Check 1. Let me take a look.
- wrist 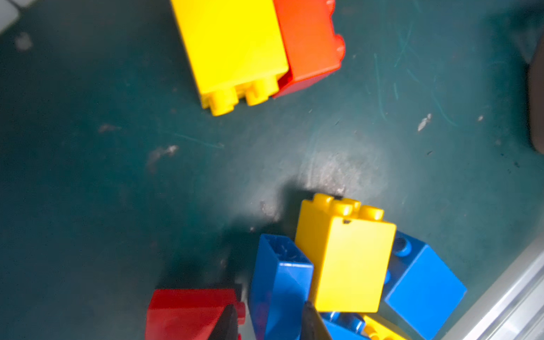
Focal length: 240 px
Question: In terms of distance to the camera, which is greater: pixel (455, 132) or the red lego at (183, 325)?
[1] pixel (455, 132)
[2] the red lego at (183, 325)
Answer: [1] pixel (455, 132)

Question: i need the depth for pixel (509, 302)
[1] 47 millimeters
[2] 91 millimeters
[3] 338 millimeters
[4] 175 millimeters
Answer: [4] 175 millimeters

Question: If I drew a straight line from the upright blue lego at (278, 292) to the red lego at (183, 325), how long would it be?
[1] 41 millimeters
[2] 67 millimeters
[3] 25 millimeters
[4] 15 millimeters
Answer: [1] 41 millimeters

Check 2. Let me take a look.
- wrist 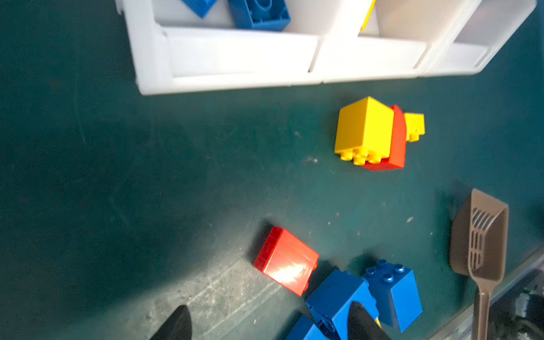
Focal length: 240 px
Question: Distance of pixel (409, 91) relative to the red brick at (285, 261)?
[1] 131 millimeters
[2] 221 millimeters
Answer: [2] 221 millimeters

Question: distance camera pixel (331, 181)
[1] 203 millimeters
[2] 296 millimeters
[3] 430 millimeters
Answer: [1] 203 millimeters

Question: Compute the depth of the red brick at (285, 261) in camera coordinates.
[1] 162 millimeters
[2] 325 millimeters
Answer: [1] 162 millimeters

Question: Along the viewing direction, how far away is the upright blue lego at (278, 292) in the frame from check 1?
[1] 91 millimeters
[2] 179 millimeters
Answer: [1] 91 millimeters

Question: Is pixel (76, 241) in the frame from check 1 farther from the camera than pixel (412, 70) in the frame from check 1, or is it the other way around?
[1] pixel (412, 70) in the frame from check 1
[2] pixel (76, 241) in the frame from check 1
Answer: [1] pixel (412, 70) in the frame from check 1

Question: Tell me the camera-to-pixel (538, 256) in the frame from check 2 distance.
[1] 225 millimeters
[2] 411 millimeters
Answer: [2] 411 millimeters

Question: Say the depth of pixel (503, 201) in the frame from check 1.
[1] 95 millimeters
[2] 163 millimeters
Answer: [2] 163 millimeters

